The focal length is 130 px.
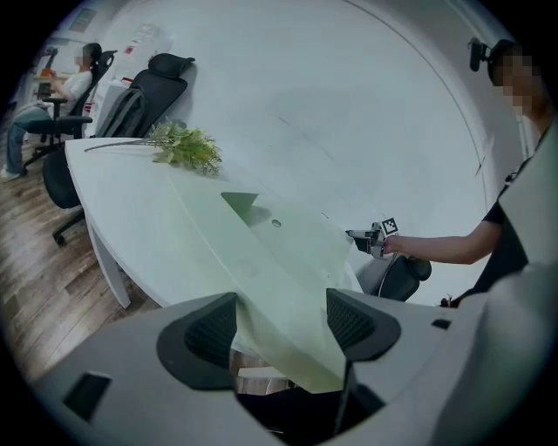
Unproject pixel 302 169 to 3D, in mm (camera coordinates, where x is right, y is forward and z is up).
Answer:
(103, 597, 262)

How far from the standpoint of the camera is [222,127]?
0.546 meters

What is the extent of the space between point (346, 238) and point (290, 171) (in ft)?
1.302

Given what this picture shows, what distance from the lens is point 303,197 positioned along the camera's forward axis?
64.8cm

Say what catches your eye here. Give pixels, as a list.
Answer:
- green folder [279, 261]

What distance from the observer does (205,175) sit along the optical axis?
1.038 ft

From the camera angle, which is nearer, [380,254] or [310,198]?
[380,254]

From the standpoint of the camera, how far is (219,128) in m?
0.548

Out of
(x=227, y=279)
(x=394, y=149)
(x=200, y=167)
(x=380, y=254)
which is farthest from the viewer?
(x=394, y=149)

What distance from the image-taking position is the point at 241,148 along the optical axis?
22.93 inches

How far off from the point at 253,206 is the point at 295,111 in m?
0.507

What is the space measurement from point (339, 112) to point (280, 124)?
28.6cm

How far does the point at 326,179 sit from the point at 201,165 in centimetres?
53.0

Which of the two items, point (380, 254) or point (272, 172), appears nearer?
point (380, 254)

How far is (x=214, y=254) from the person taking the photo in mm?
100

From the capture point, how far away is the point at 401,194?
574 millimetres

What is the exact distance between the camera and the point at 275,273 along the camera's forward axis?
11.2 centimetres

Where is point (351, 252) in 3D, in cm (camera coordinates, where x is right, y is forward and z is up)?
(43.8, 74.4, -17.4)
